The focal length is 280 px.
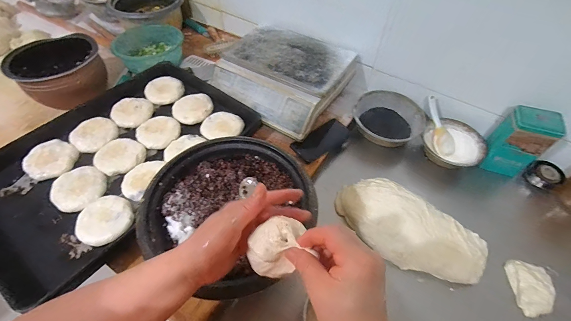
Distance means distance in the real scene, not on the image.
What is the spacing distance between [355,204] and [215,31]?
819mm

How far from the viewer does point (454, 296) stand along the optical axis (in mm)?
567

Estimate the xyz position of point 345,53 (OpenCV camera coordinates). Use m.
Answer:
(0.170, -0.304, 0.803)

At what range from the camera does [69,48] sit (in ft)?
2.779

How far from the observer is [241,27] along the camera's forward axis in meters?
1.072

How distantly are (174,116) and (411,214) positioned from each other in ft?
2.100

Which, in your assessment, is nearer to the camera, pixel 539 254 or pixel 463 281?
pixel 463 281

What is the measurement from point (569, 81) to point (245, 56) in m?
0.775

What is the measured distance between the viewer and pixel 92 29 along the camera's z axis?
3.833ft

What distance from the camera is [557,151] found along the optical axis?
2.258 ft

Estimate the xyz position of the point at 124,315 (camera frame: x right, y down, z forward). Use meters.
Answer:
(-0.162, 0.155, 0.283)

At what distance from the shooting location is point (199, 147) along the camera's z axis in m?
0.535

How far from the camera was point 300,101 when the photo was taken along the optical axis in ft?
2.325

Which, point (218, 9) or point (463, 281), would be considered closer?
point (463, 281)

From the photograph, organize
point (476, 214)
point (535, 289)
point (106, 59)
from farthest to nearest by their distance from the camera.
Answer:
point (106, 59) > point (476, 214) > point (535, 289)

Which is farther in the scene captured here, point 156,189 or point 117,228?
point 117,228

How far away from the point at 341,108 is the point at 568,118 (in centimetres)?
52.3

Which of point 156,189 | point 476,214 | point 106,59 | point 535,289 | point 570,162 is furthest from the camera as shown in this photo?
point 106,59

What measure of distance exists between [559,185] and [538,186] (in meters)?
0.048

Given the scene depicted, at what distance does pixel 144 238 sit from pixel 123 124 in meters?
0.419

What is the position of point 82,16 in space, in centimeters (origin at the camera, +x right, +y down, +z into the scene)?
(-85.5, -60.8, 119.2)

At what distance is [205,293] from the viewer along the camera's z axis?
1.346 feet

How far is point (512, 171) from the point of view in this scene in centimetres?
70.8
